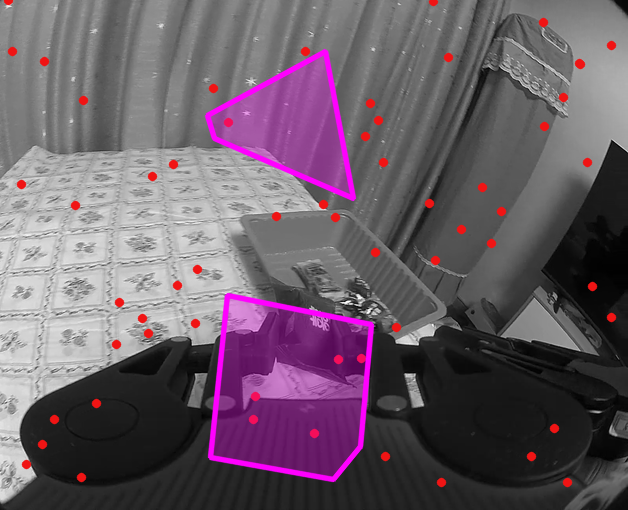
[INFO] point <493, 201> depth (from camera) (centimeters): 111.4
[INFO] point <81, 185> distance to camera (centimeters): 49.9
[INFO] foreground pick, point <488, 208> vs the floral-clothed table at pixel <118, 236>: floral-clothed table at pixel <118, 236>
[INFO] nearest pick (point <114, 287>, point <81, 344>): point <81, 344>
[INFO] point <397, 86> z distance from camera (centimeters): 105.7
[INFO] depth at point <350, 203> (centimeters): 140.4
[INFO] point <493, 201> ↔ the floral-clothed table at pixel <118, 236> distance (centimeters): 136.2
